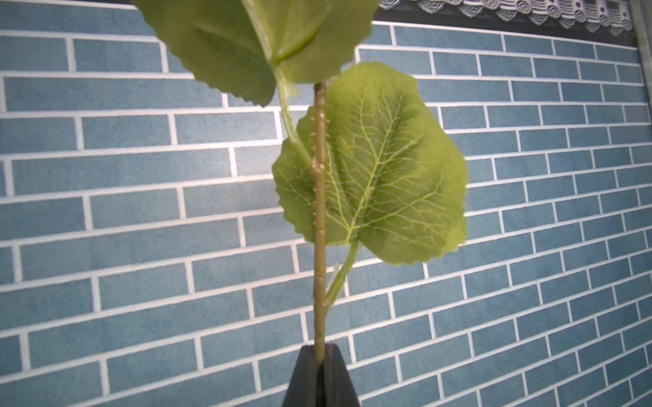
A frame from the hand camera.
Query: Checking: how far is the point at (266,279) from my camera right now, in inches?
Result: About 11.1 in from the camera.
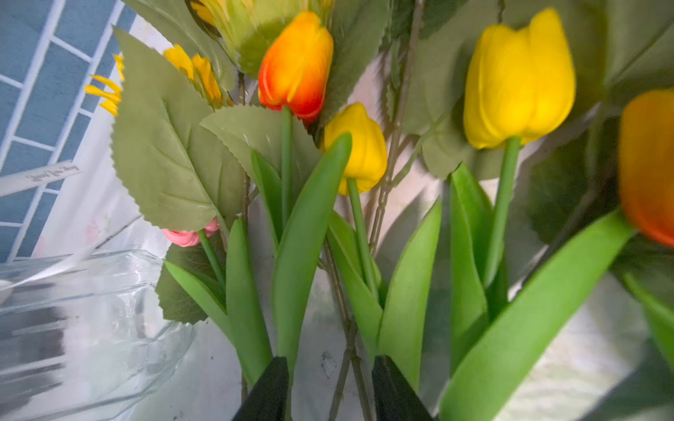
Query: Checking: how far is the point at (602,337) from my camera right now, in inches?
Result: About 3.5 in from the camera.
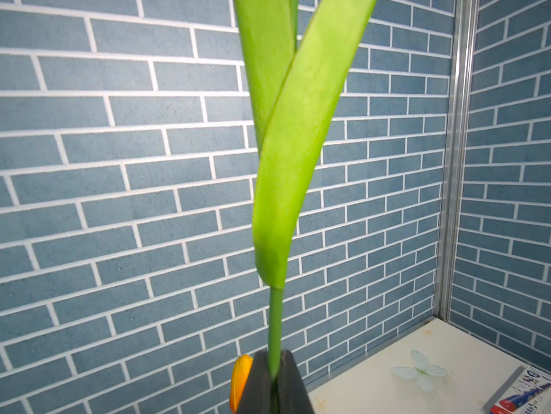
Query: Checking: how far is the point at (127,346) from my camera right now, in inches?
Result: About 14.1 in from the camera.
